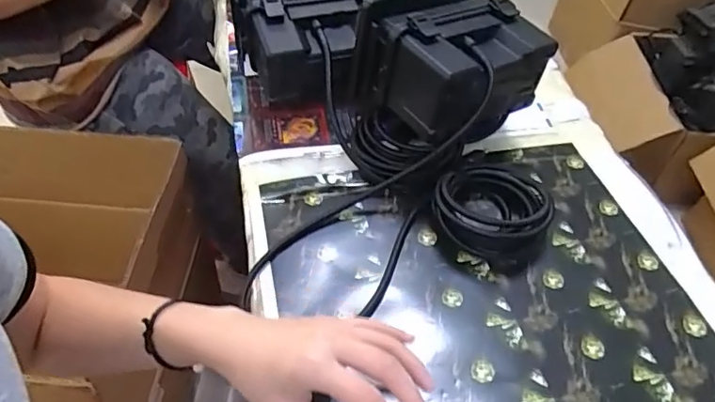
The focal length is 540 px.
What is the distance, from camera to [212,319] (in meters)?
0.403

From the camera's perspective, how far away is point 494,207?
0.569 metres

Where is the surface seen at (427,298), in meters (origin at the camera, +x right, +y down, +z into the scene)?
(0.064, 0.088, 0.487)

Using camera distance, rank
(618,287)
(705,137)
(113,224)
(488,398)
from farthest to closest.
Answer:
(705,137), (113,224), (618,287), (488,398)

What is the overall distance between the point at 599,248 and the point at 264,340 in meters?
0.350

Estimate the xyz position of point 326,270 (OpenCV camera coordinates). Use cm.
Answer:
(-2.9, 6.5, 50.4)

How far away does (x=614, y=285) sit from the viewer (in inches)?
19.99

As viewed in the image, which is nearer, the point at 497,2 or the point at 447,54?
the point at 447,54

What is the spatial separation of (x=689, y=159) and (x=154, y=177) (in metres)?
1.238

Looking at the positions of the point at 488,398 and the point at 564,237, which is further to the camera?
the point at 564,237

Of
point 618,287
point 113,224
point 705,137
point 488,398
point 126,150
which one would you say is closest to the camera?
point 488,398

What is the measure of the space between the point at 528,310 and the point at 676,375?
0.418 feet

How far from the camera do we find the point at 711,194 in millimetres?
1245

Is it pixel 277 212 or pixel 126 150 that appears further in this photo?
pixel 126 150

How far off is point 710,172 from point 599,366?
1.054 meters

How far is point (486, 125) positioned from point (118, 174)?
684mm

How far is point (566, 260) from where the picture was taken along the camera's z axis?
20.68 inches

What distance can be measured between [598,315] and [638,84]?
1229mm

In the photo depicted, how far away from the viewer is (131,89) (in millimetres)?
900

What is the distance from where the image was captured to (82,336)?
16.47 inches

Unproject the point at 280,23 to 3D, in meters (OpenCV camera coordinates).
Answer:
(-0.085, -0.197, 0.593)

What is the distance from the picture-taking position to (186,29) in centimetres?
110.7

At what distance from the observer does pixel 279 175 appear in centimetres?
60.2
